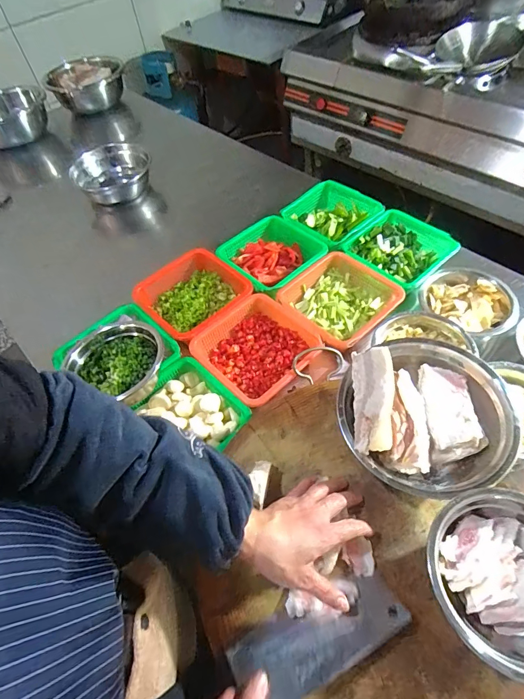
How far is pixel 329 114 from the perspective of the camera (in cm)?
162.3

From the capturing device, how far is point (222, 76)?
1.890 m

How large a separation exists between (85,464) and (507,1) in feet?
7.683

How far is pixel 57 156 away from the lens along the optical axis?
1255 mm

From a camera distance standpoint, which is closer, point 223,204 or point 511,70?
point 223,204

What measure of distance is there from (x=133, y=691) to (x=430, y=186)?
1.709 meters

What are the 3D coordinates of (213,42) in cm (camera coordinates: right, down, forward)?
(-27.9, -176.1, 220.8)

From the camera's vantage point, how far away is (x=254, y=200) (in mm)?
1070

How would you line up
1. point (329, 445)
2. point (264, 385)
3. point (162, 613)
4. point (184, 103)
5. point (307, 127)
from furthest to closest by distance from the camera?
point (184, 103) → point (307, 127) → point (264, 385) → point (329, 445) → point (162, 613)

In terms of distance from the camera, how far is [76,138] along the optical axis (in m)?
1.251

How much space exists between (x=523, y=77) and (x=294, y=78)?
83.9 centimetres

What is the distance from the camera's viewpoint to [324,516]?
0.407m

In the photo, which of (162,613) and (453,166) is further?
(453,166)

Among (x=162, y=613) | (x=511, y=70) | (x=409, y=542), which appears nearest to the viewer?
(x=162, y=613)

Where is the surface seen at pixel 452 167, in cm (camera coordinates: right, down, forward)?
(67.3, -64.3, 135.8)

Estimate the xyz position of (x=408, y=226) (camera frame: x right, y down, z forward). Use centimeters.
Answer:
(30.3, -25.4, 79.4)

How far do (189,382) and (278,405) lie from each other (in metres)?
0.160

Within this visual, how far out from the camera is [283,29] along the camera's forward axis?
2025 mm

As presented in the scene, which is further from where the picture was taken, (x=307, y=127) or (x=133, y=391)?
(x=307, y=127)

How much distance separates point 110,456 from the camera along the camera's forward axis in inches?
13.15

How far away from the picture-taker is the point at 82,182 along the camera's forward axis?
101.7cm

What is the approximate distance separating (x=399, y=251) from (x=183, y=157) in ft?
2.104

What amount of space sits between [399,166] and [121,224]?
3.727 ft
